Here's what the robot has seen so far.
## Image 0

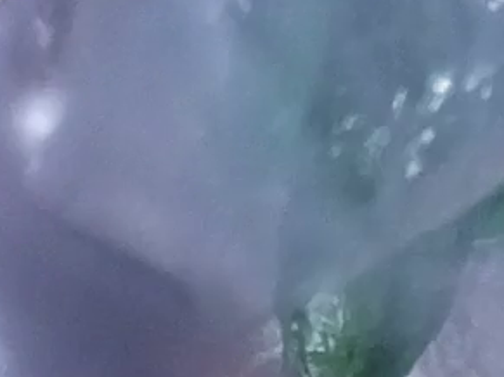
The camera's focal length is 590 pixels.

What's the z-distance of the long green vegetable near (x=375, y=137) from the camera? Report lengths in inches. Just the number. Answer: 8.8
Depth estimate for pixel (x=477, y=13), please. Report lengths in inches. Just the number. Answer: 8.0
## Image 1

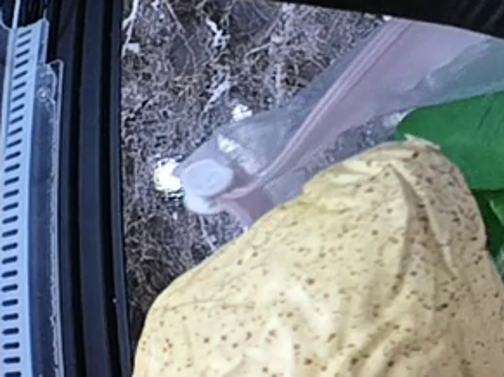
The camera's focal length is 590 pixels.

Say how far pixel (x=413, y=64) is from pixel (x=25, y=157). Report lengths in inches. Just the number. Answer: 15.8
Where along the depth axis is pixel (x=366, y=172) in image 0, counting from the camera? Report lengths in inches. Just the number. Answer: 8.8
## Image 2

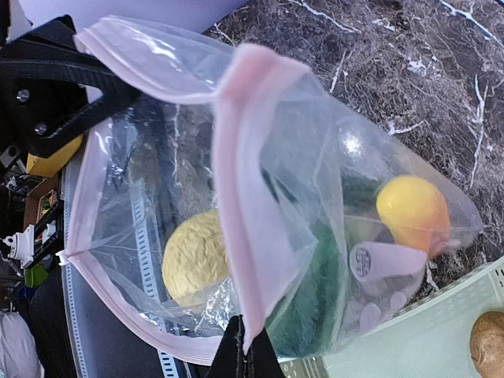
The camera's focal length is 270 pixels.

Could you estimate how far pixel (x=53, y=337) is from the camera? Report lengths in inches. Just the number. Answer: 26.4
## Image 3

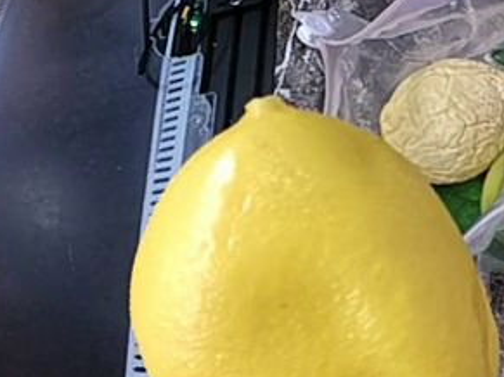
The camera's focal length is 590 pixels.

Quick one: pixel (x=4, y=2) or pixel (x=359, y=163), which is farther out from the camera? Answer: pixel (x=4, y=2)
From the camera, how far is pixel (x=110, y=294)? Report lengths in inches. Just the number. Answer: 21.0
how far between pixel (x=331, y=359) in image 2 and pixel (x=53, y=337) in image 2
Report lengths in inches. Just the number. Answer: 36.0
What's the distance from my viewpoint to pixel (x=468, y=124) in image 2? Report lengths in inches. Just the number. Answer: 10.3
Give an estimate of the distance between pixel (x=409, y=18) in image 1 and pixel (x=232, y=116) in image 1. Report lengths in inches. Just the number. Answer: 11.7
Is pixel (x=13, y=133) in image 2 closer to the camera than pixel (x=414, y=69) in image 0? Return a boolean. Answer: true
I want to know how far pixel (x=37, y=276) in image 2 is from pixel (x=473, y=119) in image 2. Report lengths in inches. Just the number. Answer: 106.9
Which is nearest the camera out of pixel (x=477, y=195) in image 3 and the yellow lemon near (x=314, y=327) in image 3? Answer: yellow lemon near (x=314, y=327) in image 3
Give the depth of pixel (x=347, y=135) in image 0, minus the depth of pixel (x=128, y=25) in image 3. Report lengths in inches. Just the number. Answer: -17.3
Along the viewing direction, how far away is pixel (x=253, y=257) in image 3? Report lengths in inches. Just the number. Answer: 3.1
